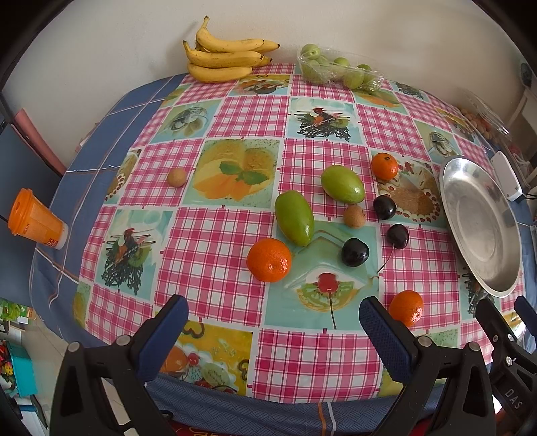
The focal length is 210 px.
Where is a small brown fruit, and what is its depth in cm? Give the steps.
Location: (353, 215)
Opposite edges: (354, 204), (354, 228)
Size in pixels = 228 − 204 = 24 px
Actual size ≈ 2.4 cm
Depth = focal length × actual size / size in pixels = 210 × 2.4 / 24 = 21.0 cm
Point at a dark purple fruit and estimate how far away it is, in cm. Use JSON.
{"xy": [355, 252], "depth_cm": 18.5}
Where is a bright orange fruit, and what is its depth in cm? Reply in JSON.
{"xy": [385, 167], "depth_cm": 21.5}
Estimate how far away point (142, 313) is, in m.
0.190
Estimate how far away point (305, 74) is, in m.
0.316
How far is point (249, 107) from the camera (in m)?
0.306
